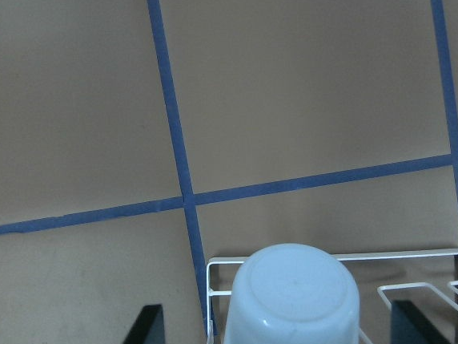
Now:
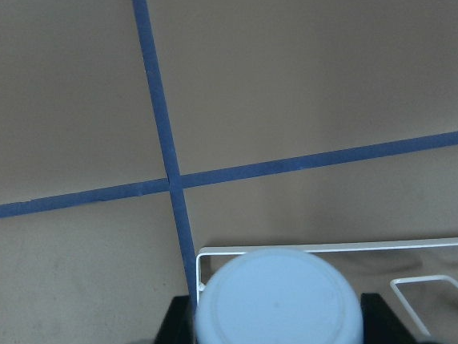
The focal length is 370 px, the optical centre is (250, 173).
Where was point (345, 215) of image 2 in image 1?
[337, 229]
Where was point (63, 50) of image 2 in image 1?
[96, 87]
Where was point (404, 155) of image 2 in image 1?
[388, 176]
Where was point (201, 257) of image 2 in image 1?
[211, 266]
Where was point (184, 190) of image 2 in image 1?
[196, 207]
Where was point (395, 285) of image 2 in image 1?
[382, 291]
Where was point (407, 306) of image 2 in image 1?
hidden
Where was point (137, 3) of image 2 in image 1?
[159, 48]
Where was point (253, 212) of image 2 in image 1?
[256, 227]
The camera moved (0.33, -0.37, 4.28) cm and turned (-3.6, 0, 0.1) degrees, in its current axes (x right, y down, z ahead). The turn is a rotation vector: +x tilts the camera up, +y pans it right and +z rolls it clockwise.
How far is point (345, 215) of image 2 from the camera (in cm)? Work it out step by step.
In image 1: (337, 229)
Lens distortion: small
Without the rotation = (337, 229) rotated by (3.6, 0, -0.1) degrees = (336, 205)
Shift in y = 205 - 215 = -10 px
Pixels from centre = 205 - 173 = 32 px
Depth = (focal length × move down - pixels from centre × move ahead) / shift = (370 × (-0.37) - 32 × 4.28) / (-10) = (-136.9 - 136.96) / (-10) = -273.86 / (-10) = 27.4 cm
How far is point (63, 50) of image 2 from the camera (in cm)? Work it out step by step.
In image 1: (96, 87)
Lens distortion: small
Without the rotation = (96, 87) rotated by (3.6, 0, -0.1) degrees = (93, 62)
Shift in x = 93 - 63 = 30 px
Pixels from centre = 93 - 250 = -157 px
Depth = (focal length × move right - pixels from centre × move ahead) / shift = (370 × 0.33 - (-157) × 4.28) / 30 = (122.1 - (-671.96)) / 30 = 794.06 / 30 = 26.5 cm
